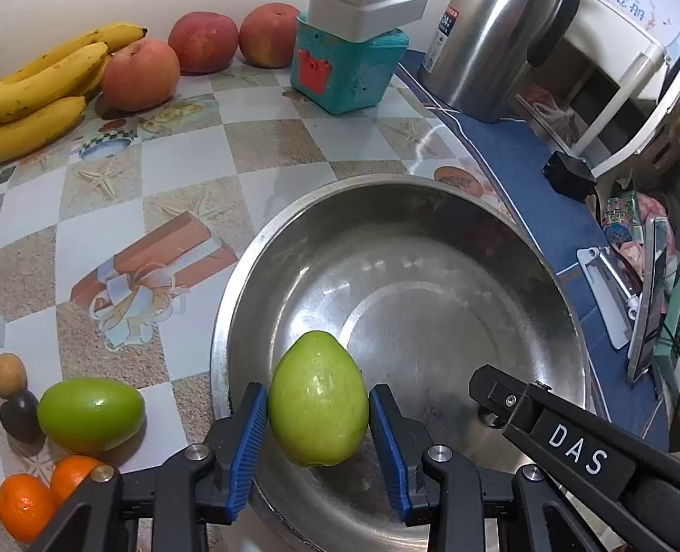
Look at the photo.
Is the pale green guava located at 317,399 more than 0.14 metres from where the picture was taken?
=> no
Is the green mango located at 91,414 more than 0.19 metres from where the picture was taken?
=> no
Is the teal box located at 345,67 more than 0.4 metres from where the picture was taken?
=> no
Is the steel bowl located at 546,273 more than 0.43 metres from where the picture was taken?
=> no
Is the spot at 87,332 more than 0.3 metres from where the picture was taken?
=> no
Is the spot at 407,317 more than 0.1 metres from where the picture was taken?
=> yes
